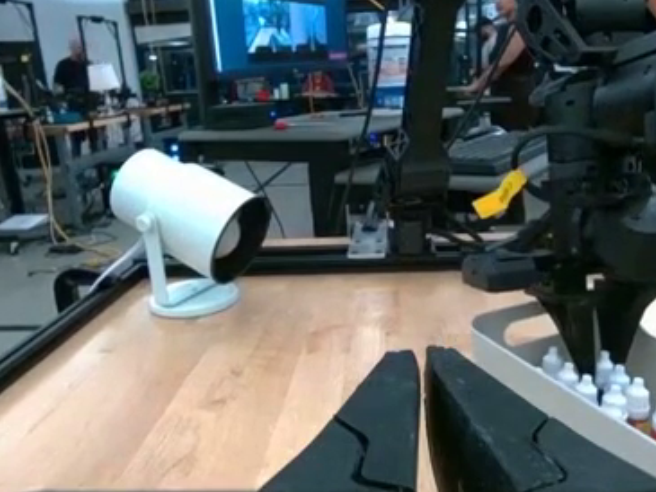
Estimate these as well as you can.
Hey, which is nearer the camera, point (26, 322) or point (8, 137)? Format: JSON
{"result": "point (26, 322)"}
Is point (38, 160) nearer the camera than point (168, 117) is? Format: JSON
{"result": true}
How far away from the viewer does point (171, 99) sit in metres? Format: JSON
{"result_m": 4.33}
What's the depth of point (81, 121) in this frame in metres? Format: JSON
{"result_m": 3.63}
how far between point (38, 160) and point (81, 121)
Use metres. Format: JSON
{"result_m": 0.37}
